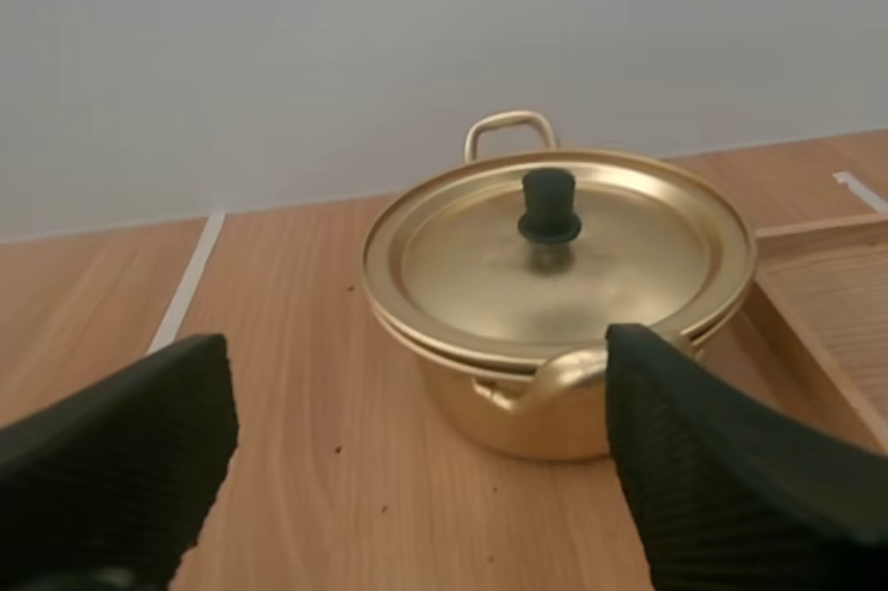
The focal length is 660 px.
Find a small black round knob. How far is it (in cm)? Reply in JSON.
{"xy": [548, 224], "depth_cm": 28.4}
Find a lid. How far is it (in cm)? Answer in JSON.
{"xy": [507, 259], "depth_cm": 28.0}
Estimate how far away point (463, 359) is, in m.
0.236
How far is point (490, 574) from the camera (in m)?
0.239
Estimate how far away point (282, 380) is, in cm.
33.6
